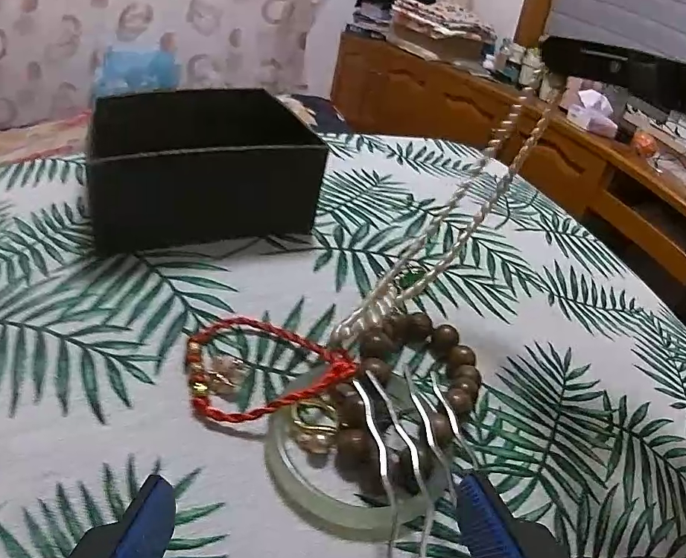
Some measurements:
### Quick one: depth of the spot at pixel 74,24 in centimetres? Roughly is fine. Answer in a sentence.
Seen from the camera, the spot at pixel 74,24 lies at a depth of 149cm.

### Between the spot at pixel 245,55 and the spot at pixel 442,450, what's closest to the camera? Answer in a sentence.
Comparing how far the spot at pixel 245,55 and the spot at pixel 442,450 are from the camera, the nearer is the spot at pixel 442,450.

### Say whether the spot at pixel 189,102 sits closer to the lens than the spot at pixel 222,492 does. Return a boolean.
False

